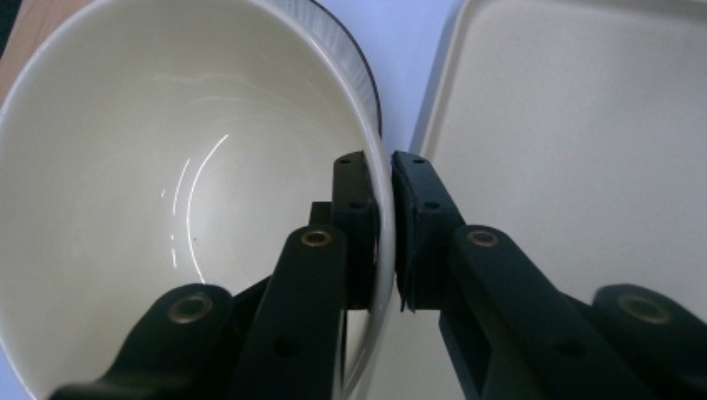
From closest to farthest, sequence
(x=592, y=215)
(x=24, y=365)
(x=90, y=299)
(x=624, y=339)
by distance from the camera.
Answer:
(x=624, y=339) < (x=24, y=365) < (x=90, y=299) < (x=592, y=215)

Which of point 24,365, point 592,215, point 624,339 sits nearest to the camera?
point 624,339

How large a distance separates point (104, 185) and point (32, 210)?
0.026 meters

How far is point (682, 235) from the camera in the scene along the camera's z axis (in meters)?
0.184

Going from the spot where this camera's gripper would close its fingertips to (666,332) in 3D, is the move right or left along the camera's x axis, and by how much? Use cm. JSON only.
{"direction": "right", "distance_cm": 4.2}

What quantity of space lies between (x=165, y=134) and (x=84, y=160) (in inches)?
1.28

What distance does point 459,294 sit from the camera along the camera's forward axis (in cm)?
7.5

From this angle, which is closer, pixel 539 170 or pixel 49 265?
pixel 49 265

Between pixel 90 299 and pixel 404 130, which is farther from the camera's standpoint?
pixel 404 130

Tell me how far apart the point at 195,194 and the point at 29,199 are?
58mm

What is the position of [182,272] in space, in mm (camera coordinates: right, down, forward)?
(-82, 34, 172)

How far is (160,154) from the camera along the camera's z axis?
6.40 inches

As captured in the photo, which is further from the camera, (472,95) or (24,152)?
(472,95)

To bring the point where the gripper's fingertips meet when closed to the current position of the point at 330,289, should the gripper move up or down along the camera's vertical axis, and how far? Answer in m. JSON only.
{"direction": "down", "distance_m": 0.020}

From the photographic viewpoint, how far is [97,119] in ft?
0.474

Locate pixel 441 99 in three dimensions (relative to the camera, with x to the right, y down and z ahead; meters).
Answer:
(0.047, -0.055, 0.197)

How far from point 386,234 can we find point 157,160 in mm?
125

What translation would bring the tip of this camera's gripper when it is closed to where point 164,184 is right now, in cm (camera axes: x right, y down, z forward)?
(-9.2, -0.3, 5.8)

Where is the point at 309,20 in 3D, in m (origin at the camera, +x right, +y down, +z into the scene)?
(-0.024, -0.099, 0.198)

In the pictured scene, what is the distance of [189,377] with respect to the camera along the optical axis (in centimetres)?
4.8

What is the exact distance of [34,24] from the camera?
10.92 inches

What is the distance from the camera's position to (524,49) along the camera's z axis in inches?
8.01

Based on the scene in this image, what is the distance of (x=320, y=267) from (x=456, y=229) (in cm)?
3.3

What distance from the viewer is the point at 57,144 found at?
0.447ft

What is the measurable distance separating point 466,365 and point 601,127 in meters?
0.181

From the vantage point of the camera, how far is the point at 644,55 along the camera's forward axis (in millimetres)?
195

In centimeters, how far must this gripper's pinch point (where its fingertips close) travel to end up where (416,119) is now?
11.5
